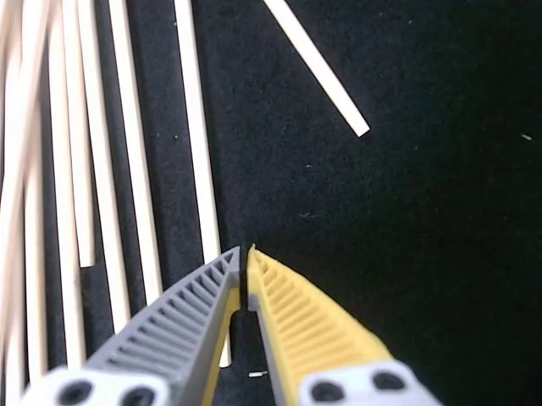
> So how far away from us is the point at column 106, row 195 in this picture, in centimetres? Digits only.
14.6
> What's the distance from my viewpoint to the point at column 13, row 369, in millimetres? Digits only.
146
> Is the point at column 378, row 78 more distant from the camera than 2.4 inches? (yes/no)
Yes
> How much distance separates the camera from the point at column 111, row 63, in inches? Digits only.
5.9
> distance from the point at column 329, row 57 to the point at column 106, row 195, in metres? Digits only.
0.098
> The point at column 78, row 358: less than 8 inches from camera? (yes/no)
Yes
